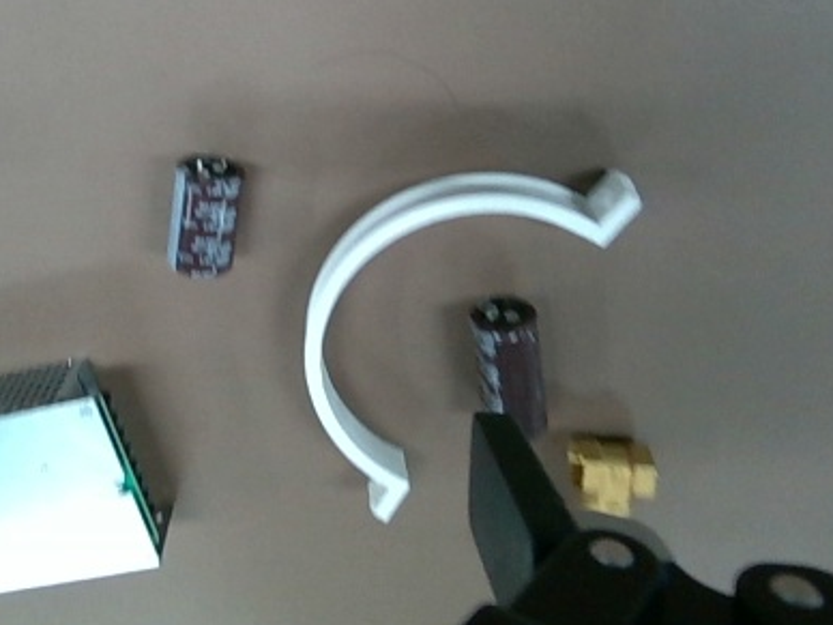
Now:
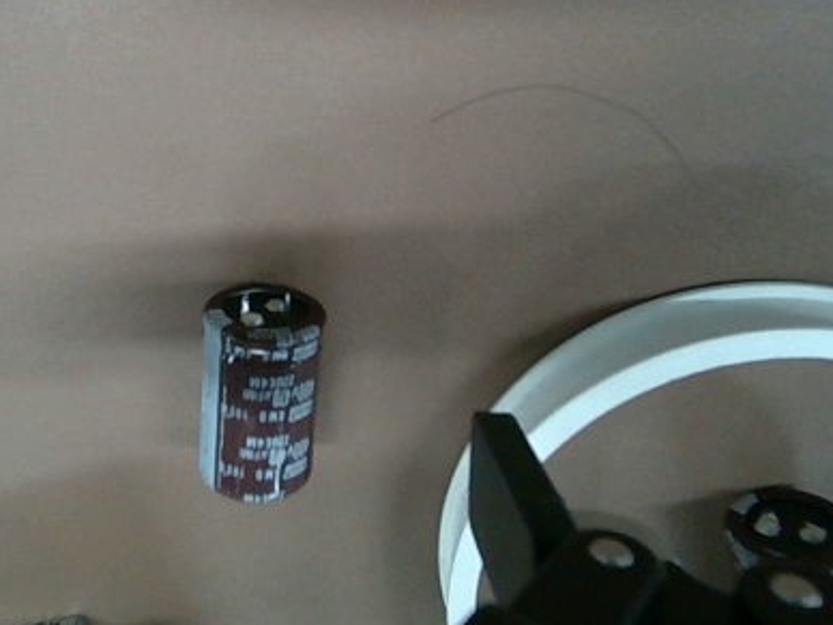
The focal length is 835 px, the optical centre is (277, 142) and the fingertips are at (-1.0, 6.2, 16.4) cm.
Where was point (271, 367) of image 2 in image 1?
[212, 199]
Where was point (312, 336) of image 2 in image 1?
[236, 184]
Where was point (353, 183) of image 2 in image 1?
[267, 101]
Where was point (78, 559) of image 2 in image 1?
[87, 322]
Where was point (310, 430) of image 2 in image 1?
[232, 240]
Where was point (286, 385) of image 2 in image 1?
[220, 210]
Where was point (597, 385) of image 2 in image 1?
[393, 220]
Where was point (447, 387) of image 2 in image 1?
[315, 226]
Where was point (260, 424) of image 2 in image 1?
[203, 230]
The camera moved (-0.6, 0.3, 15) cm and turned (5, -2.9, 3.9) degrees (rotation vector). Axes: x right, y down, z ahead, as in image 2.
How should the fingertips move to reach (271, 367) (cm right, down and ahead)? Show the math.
Match in image 1: (212, 199)
Lens distortion: small
With the camera's turn undone = (212, 199) rotated by (-5, 2.9, -3.9) degrees = (260, 275)
Parallax in y = 275 - 367 = -92 px
Pixels from centre = 275 - 142 = 133 px
Depth = (focal length * move down - pixels from centre * move ahead) / parallax = (835 * 0.3 - 133 * 15) / (-92) = (250.5 - 1995) / (-92) = -1744.5 / (-92) = 19.0 cm
Right of the camera = (x - centre x) * depth / focal length = (271 - 277) * 19.0 / 835 = -0.1 cm
Down from the camera = (y - centre y) * depth / focal length = (367 - 142) * 19.0 / 835 = 5.1 cm
From the fingertips = (right, down, depth) - fingertips = (-0.1, 5.1, 19.0) - (-1.0, 6.2, 16.4) = (0.9, -1.1, 2.6) cm
Between the fingers? no
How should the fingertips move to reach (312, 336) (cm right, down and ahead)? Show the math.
Match in image 1: (236, 184)
Lens distortion: small
With the camera's turn undone = (236, 184) rotated by (-5, 2.9, -3.9) degrees = (284, 259)
Parallax in y = 259 - 336 = -77 px
Pixels from centre = 259 - 142 = 117 px
Depth = (focal length * move down - pixels from centre * move ahead) / parallax = (835 * 0.3 - 117 * 15) / (-77) = (250.5 - 1755) / (-77) = -1504.5 / (-77) = 19.5 cm
Right of the camera = (x - centre x) * depth / focal length = (312 - 277) * 19.5 / 835 = 0.8 cm
Down from the camera = (y - centre y) * depth / focal length = (336 - 142) * 19.5 / 835 = 4.5 cm
From the fingertips = (right, down, depth) - fingertips = (0.8, 4.5, 19.5) - (-1.0, 6.2, 16.4) = (1.8, -1.7, 3.1) cm
Between the fingers? no
